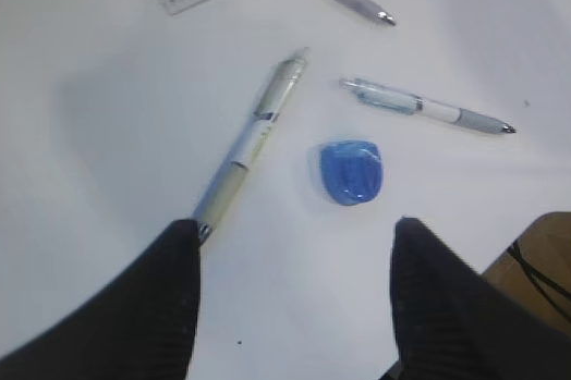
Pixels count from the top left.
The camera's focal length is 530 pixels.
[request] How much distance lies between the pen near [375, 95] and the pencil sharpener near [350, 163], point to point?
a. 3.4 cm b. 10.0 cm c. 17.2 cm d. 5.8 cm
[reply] d
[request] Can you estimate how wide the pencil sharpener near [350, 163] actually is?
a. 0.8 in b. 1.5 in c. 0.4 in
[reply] b
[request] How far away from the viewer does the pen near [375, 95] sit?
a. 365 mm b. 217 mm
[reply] a
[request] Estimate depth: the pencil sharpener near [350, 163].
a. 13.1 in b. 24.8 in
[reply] a
